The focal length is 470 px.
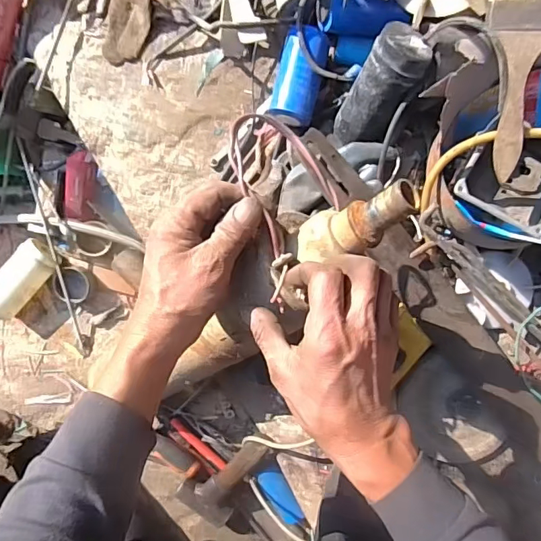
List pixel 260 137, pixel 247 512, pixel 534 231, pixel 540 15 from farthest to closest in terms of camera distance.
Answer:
pixel 247 512
pixel 260 137
pixel 534 231
pixel 540 15

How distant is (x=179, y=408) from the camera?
0.73 meters

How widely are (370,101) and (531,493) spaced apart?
49.9cm

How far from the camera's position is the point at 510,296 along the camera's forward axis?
526 millimetres

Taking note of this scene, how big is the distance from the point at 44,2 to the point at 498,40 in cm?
54.1

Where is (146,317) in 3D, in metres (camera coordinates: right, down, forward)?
(-0.085, 0.036, 0.337)

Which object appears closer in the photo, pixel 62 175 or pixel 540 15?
pixel 540 15

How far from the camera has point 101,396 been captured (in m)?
0.32

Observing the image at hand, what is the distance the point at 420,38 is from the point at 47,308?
655mm

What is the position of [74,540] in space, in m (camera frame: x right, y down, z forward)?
(-0.118, 0.168, 0.281)

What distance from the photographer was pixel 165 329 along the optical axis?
335 mm

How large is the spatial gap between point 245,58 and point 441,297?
374 millimetres

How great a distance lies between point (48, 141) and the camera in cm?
75.0

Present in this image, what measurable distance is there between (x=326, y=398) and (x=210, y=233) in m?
0.15

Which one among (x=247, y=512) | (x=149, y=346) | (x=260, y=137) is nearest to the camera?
(x=149, y=346)

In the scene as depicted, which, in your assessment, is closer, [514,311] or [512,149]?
[512,149]

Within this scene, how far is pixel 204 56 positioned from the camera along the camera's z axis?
2.018 feet

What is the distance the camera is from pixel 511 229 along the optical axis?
49.6cm

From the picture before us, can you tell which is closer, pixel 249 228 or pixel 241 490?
pixel 249 228

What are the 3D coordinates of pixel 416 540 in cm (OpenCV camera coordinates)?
(10.6, 19.6, 30.6)

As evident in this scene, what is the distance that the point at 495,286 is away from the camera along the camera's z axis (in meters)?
0.53

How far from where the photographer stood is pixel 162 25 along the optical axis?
2.033 ft

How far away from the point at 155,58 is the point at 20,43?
183mm
